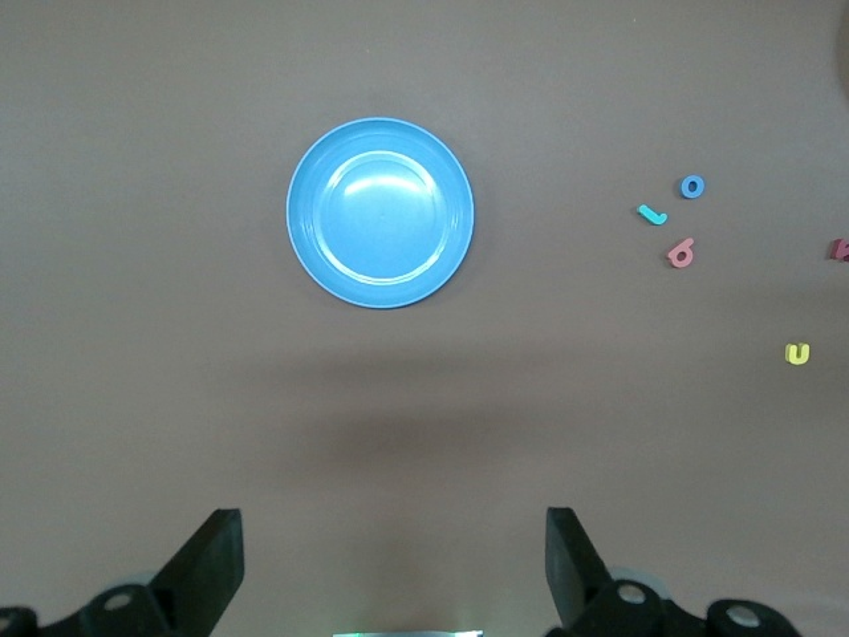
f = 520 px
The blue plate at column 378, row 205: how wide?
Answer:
roughly 19.8 centimetres
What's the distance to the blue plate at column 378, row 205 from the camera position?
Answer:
roughly 56.1 centimetres
